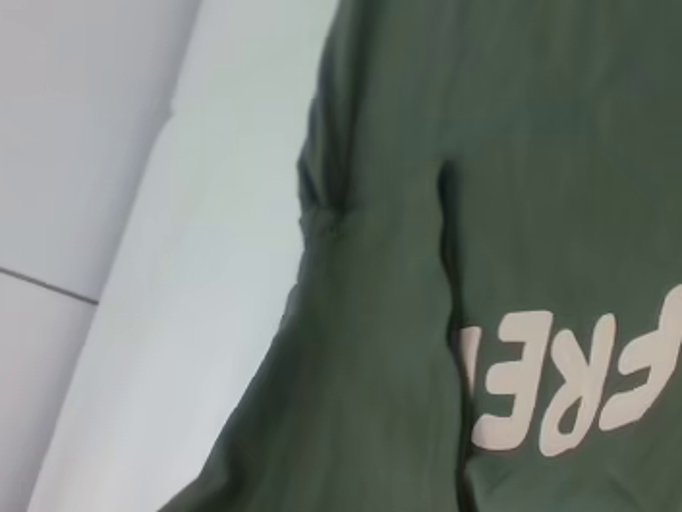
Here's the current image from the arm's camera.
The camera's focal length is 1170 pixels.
Tell me which of the spot at pixel (333, 120) and the spot at pixel (203, 302) is more distant from the lens.
Looks like the spot at pixel (203, 302).
Is the spot at pixel (391, 207) or the spot at pixel (33, 165) the nearer one?
The spot at pixel (391, 207) is nearer.
Give me the range from the camera to the spot at pixel (132, 203). Answer in inches.
37.9 inches.
please estimate depth for the spot at pixel (263, 366)
Answer in inches.
Its depth is about 23.0 inches.
depth from camera for the spot at pixel (462, 495)
Answer in inches.
Around 16.9 inches.
